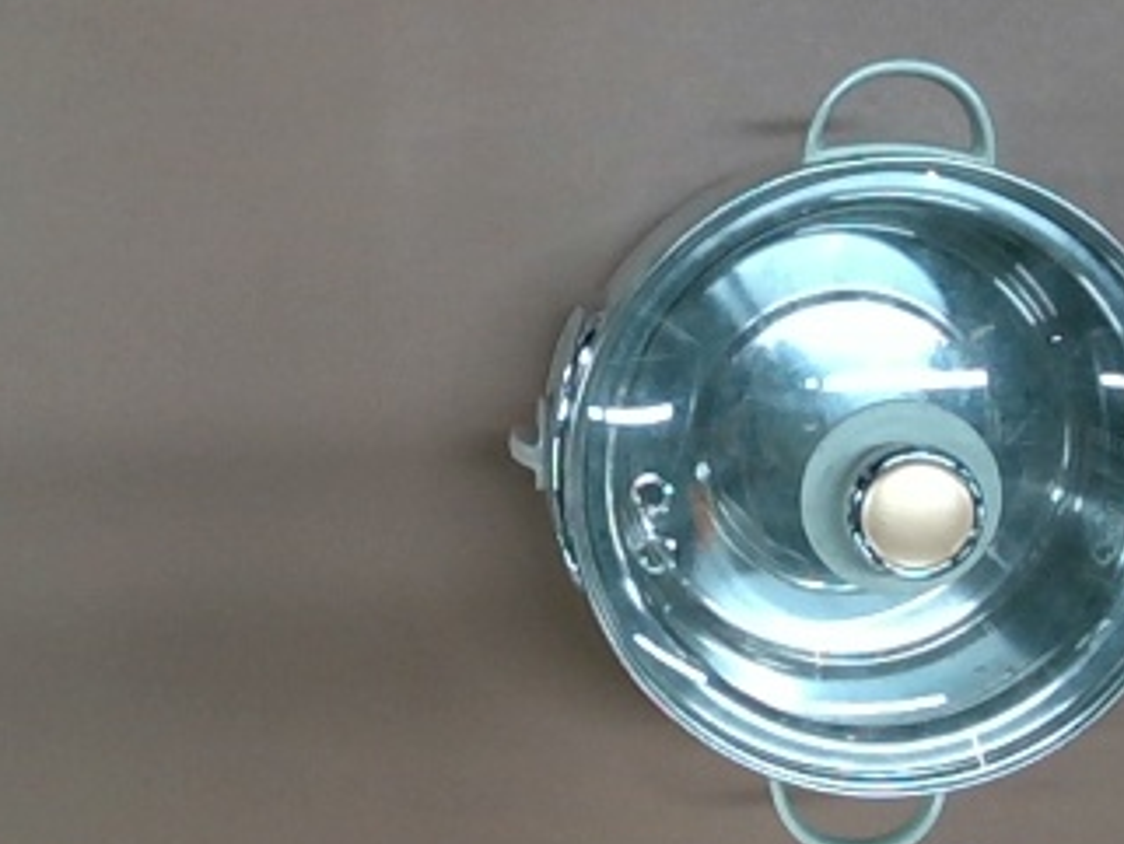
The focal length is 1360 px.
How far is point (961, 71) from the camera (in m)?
0.612
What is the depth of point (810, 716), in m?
0.532
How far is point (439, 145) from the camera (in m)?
0.618
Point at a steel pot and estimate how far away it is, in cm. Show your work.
Location: (866, 453)
Opposite edges: (645, 691), (1120, 245)
Size in the image = √((1120 − 645)² + (691 − 245)²) = 652 px
Physical size ≈ 23.7 cm
Depth = focal length × physical size ÷ size in the image = 1360 × 23.7 ÷ 652 = 49.4 cm
